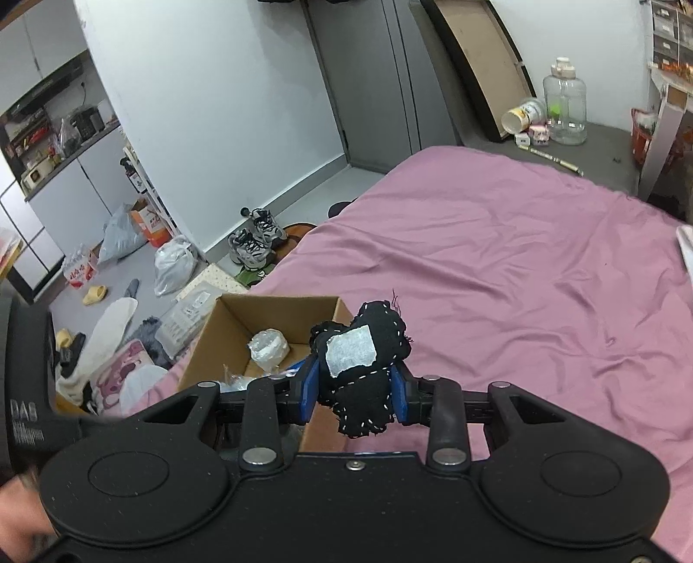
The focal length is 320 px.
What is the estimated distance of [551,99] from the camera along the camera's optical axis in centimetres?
61.1

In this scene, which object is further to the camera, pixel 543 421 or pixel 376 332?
pixel 376 332

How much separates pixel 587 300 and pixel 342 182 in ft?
4.671

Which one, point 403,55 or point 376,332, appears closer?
point 376,332

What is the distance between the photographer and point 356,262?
44.8 centimetres

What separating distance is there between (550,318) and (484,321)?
8.0 centimetres

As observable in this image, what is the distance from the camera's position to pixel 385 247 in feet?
1.446

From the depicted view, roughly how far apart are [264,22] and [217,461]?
5.110 ft

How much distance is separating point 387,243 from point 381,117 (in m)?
1.129

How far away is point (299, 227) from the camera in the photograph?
1380 mm

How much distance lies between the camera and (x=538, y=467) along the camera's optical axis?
48 millimetres

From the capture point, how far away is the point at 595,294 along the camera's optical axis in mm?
312

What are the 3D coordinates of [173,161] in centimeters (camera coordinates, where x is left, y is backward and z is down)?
(74.0, -110.1, -50.5)

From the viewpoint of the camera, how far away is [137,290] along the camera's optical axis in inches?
54.11

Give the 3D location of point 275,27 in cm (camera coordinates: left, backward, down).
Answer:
(34.8, -105.9, -113.6)

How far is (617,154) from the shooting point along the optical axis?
0.551 meters

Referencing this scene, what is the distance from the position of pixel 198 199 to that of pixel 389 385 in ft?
4.490

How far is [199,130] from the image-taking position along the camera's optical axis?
3.642 feet

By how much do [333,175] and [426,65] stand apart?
798mm

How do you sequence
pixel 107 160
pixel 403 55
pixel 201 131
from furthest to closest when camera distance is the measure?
pixel 107 160, pixel 201 131, pixel 403 55

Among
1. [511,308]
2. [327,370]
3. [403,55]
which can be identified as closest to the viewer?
[327,370]

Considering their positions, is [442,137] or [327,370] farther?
[442,137]

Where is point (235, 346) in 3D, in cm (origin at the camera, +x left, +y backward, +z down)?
(14.2, -36.3, 7.3)
